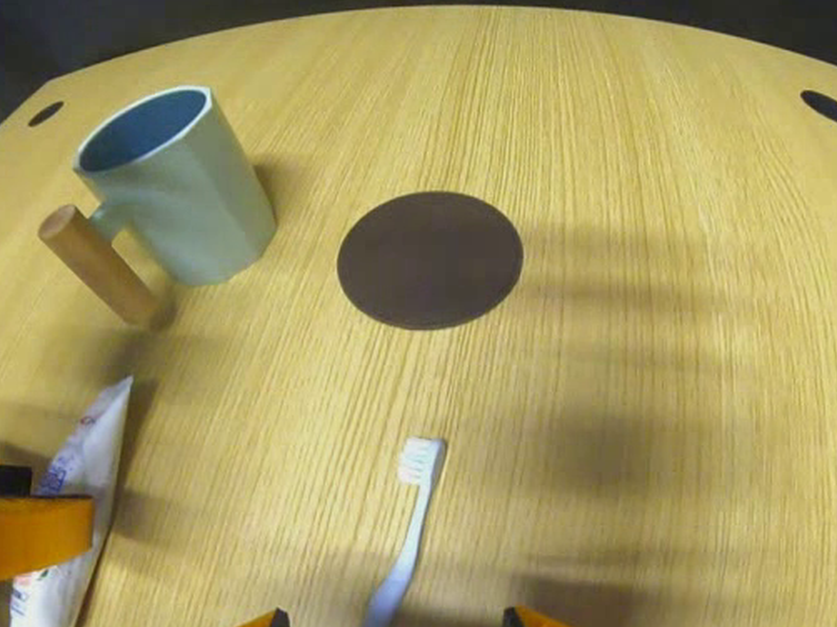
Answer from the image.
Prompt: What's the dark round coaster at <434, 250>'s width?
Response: Around 3.5 in.

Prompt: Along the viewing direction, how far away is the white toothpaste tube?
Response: Around 7.3 in.

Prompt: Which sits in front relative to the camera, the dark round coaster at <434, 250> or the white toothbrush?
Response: The white toothbrush.

